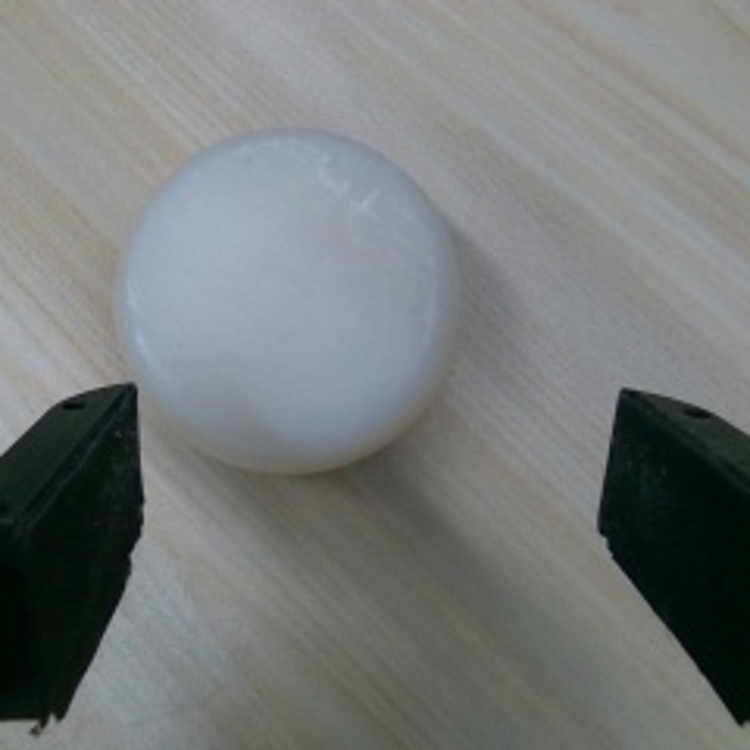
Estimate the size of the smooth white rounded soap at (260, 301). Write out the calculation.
Physical span ~ 6.2 cm
Endpoints: (117, 301), (457, 301)
Span in pixels = 457 - 117 = 340 px
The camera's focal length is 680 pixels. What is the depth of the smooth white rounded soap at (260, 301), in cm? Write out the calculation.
Distance = focal length * physical span / span in pixels = 680 * 6.2 / 340 = 12.4 cm
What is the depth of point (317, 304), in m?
0.120
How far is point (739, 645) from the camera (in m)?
0.071
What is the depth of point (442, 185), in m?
0.158
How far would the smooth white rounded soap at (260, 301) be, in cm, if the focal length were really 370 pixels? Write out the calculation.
Distance = focal length * physical span / span in pixels = 370 * 6.2 / 340 = 6.7 cm
